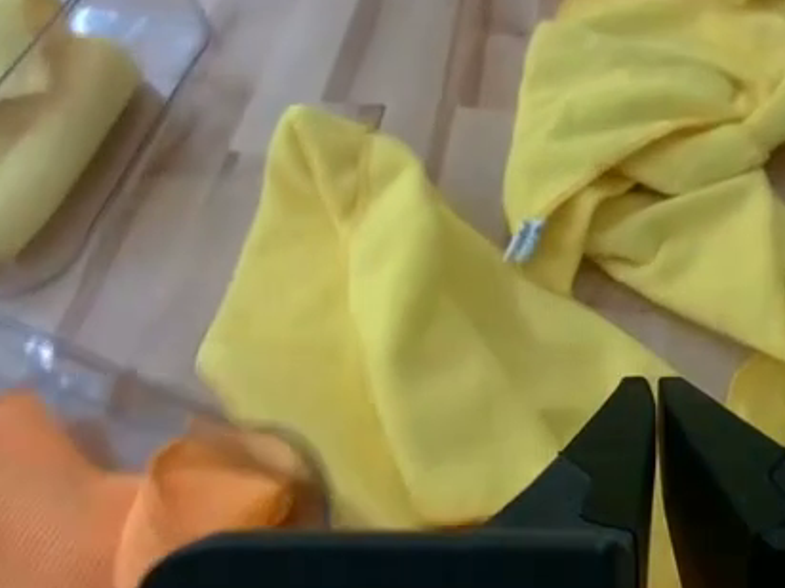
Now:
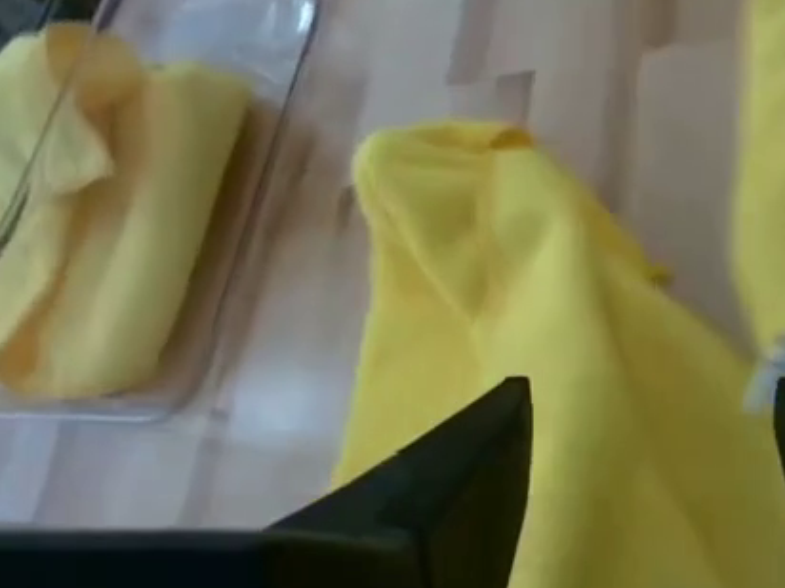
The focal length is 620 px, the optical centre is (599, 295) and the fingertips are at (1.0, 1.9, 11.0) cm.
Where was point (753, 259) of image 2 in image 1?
[515, 185]
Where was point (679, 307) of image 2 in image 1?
[468, 225]
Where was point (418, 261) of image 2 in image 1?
[317, 179]
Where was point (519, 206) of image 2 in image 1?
[386, 160]
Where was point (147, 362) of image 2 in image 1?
[16, 246]
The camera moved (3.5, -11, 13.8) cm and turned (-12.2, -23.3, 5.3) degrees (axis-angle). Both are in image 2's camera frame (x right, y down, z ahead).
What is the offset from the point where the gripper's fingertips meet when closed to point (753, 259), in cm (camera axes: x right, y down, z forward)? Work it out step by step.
In image 1: (515, 185)
Lens distortion: small
Without the rotation = (515, 185) rotated by (12.2, 23.3, -5.3) degrees = (758, 31)
Parallax in y = 31 - 259 = -228 px
Pixels from centre = 31 - 295 = -264 px
Depth = (focal length * move down - pixels from centre * move ahead) / parallax = (620 * (-11) - (-264) * 13.8) / (-228) = (-6820 - (-3643.2)) / (-228) = -3176.8 / (-228) = 13.9 cm
Right of the camera = (x - centre x) * depth / focal length = (753 - 599) * 13.9 / 620 = 3.5 cm
Down from the camera = (y - centre y) * depth / focal length = (259 - 295) * 13.9 / 620 = -0.8 cm
Offset = (right, down, depth) - fingertips = (3.5, -0.8, 13.9) - (1.0, 1.9, 11.0) = (2.5, -2.7, 2.9) cm
Would the fingertips close on that exact spot? no
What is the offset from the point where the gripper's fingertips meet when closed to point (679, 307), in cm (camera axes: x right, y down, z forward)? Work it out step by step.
In image 1: (468, 225)
Lens distortion: small
Without the rotation = (468, 225) rotated by (12.2, 23.3, -5.3) degrees = (711, 86)
Parallax in y = 86 - 307 = -221 px
Pixels from centre = 86 - 295 = -209 px
Depth = (focal length * move down - pixels from centre * move ahead) / parallax = (620 * (-11) - (-209) * 13.8) / (-221) = (-6820 - (-2884.2)) / (-221) = -3935.8 / (-221) = 17.8 cm
Right of the camera = (x - centre x) * depth / focal length = (679 - 599) * 17.8 / 620 = 2.3 cm
Down from the camera = (y - centre y) * depth / focal length = (307 - 295) * 17.8 / 620 = 0.3 cm
Offset = (right, down, depth) - fingertips = (2.3, 0.3, 17.8) - (1.0, 1.9, 11.0) = (1.3, -1.6, 6.8) cm
Would the fingertips close on that exact spot? no
